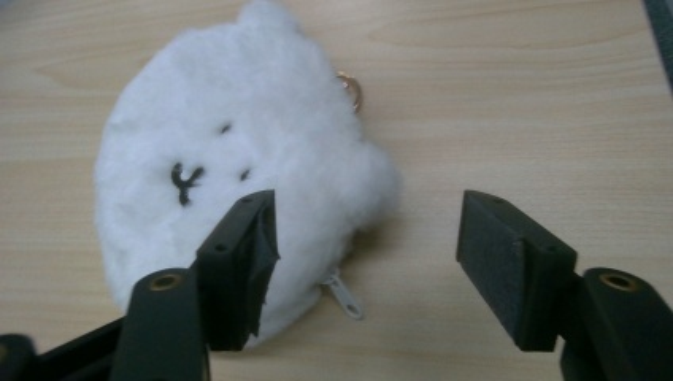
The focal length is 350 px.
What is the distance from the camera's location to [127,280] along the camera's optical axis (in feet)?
0.442

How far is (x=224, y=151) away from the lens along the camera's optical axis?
14.7 cm

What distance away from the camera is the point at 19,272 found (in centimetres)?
18.7

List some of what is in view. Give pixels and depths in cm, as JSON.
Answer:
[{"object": "plush pouch", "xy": [237, 167], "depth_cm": 14.3}]

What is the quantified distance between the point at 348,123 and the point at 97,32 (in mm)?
225

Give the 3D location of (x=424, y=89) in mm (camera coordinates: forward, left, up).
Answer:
(176, -45, 51)

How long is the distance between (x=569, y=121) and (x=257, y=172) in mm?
139

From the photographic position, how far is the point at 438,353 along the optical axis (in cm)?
13.2

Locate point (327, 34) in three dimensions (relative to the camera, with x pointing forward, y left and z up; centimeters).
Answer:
(20.3, 0.5, 9.2)

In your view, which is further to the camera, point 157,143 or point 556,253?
point 157,143

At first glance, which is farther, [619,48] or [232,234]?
[619,48]

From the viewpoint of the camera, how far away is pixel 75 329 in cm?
16.8

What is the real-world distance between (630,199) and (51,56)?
0.360 metres

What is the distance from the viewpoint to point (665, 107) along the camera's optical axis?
14.8 centimetres

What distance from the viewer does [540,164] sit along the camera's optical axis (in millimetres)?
150

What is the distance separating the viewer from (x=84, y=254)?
7.19 inches

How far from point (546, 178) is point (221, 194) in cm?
13.7

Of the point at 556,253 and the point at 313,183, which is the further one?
the point at 313,183
